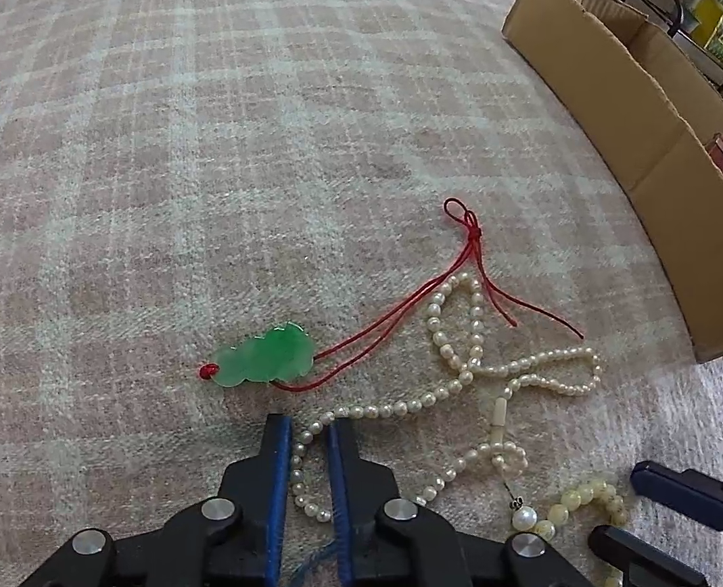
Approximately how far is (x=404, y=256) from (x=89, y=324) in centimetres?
10.8

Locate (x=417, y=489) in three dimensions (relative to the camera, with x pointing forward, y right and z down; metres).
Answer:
(0.115, 0.018, 0.058)

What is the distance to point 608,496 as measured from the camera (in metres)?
0.125

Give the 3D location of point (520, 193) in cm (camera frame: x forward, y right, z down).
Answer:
(17.6, 7.2, -4.5)

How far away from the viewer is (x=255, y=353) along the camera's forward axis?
11.9 cm

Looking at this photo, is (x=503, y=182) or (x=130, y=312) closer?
(x=130, y=312)

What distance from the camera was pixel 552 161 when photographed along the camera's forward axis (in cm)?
19.2

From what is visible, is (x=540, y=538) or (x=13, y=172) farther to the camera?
(x=13, y=172)

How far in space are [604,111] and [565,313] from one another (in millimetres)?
132

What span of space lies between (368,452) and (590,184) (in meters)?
0.178

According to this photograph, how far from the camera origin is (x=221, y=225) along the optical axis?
136 millimetres

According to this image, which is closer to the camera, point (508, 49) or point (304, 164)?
point (304, 164)

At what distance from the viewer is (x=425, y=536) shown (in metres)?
0.068

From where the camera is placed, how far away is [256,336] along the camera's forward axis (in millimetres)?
123

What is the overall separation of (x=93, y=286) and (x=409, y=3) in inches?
10.66

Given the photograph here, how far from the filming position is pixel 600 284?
0.166m

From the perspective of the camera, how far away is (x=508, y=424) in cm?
13.0
